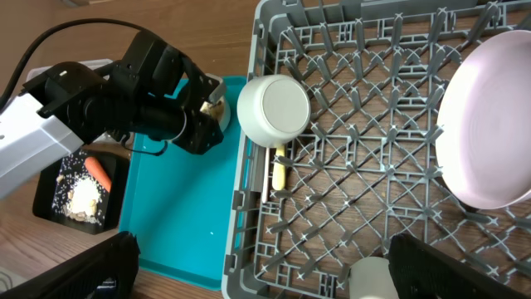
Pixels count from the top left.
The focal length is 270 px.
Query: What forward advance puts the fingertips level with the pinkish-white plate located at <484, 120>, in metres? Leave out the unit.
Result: 0.222
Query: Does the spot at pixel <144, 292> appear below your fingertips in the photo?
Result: yes
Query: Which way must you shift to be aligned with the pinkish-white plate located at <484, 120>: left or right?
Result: right
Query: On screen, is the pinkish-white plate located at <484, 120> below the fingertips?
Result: no
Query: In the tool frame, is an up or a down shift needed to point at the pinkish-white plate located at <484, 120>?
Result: down
